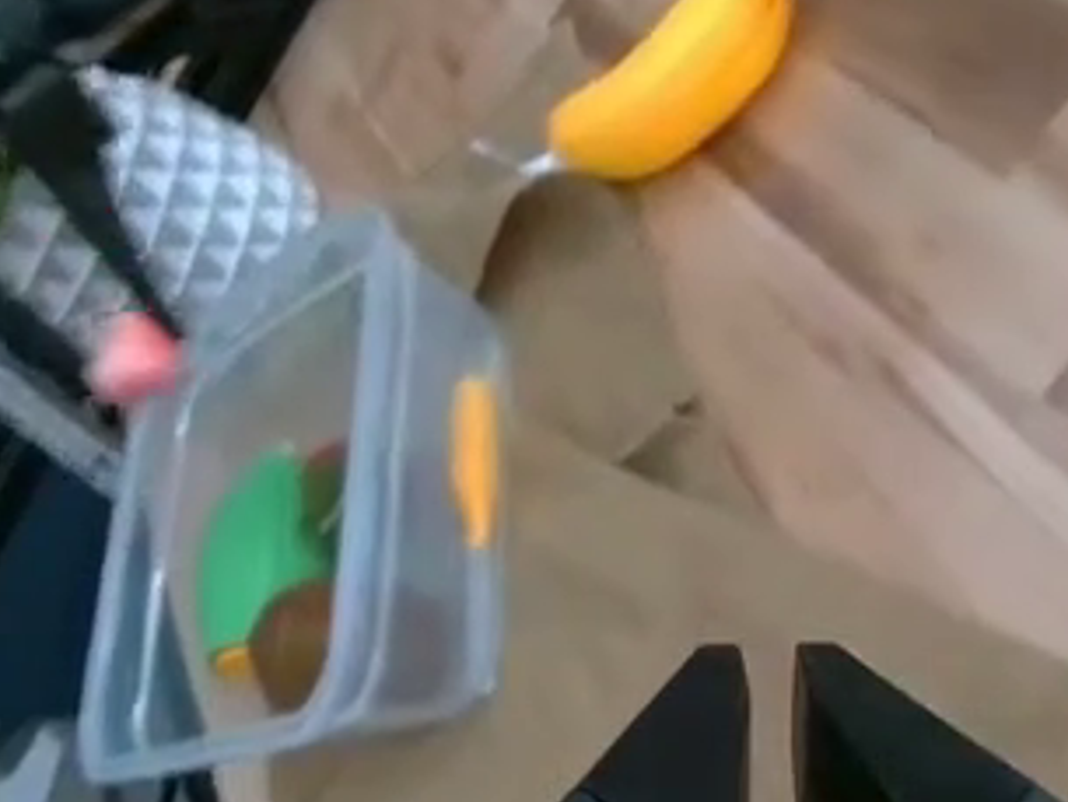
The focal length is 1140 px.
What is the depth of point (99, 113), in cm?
33.0
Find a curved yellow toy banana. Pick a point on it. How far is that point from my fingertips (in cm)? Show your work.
Where the fingertips would meet: at (785, 691), depth ≈ 10.9 cm
Curved yellow toy banana: at (632, 124), depth ≈ 35.0 cm
Ahead = object depth - fingertip depth = 35.0 - 10.9 = 24.1 cm
Right of the fingertips ≈ -2.4 cm
Down from the fingertips ≈ -13.4 cm
Total distance = √(ahead² + right² + down²) = √(24.1² + (-2.4)² + (-13.4)²) = 27.7 cm
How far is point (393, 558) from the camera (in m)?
0.31
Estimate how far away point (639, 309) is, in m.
0.36
